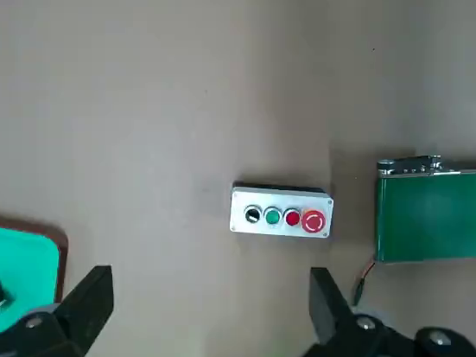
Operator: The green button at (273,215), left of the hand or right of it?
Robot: Right
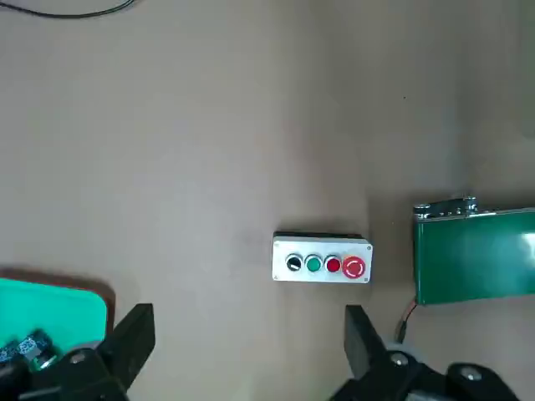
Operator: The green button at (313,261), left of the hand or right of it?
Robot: Right
